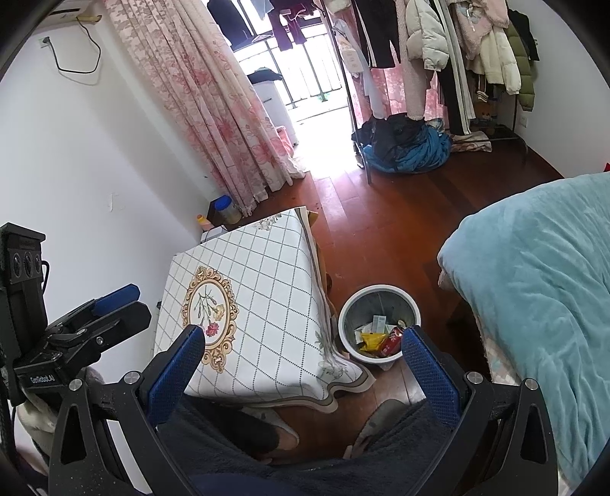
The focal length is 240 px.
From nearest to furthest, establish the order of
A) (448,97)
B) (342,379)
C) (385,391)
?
(342,379) → (385,391) → (448,97)

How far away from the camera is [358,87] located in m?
1.07

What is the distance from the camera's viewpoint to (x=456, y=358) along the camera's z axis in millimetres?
694

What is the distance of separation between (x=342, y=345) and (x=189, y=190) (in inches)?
55.69

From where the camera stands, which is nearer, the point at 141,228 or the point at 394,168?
the point at 141,228

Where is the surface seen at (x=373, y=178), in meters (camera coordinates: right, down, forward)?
(0.453, -0.512, 1.389)

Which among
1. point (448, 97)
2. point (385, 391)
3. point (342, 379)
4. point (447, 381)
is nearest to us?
point (447, 381)

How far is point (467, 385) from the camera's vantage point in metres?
0.06

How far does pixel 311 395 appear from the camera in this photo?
1.625ft

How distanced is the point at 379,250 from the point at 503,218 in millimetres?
711

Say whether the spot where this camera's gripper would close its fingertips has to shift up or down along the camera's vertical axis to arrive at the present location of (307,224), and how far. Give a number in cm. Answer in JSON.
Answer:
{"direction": "up", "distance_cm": 15.1}

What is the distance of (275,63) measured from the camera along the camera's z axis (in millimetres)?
1930

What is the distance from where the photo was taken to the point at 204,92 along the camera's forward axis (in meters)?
0.98

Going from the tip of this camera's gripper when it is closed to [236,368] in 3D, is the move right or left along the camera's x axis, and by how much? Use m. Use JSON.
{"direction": "left", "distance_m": 0.166}

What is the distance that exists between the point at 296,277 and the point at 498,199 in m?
1.25

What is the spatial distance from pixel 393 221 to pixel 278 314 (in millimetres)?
849

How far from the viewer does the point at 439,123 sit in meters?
1.08

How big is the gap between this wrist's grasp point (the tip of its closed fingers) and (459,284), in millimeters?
474

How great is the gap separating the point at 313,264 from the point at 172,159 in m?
1.31

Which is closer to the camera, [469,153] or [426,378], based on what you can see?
[426,378]

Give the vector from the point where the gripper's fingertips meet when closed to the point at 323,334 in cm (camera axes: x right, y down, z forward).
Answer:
(5.2, 14.6, 42.6)

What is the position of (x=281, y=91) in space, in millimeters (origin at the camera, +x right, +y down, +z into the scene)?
(-229, -1941, 2240)

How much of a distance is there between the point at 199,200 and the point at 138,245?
0.74 m

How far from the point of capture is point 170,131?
124.7 centimetres

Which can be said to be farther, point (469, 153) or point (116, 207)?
point (469, 153)

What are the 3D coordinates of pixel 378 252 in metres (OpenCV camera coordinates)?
(0.366, -0.036, 1.086)

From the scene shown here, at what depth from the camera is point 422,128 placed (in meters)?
1.11
